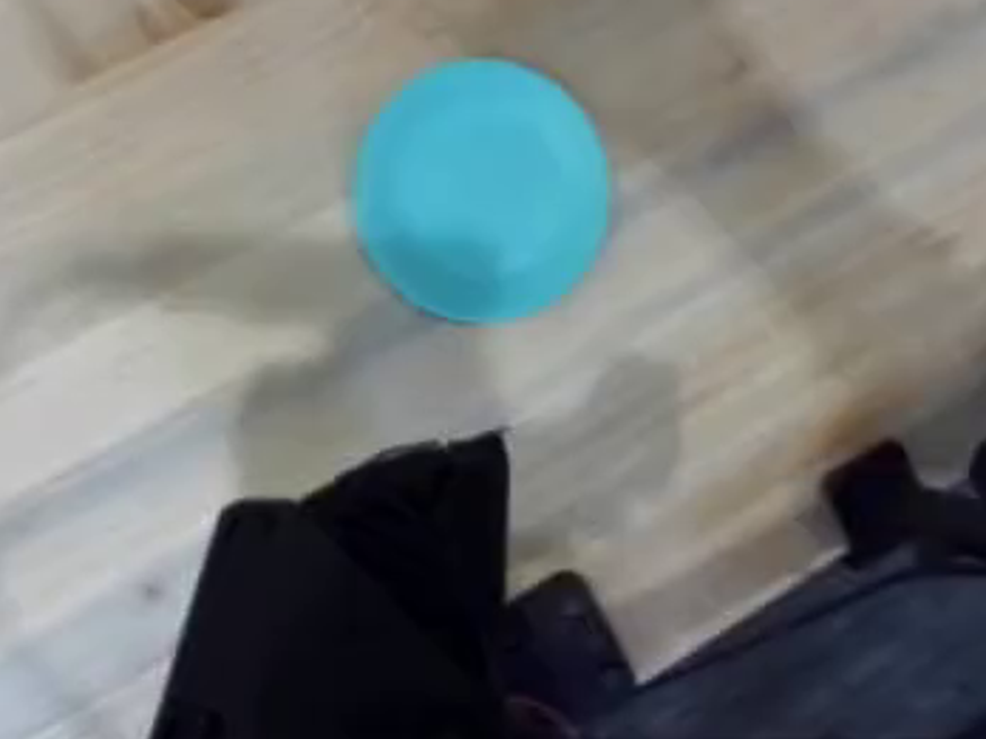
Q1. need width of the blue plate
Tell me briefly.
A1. It's about 4.5 inches across.

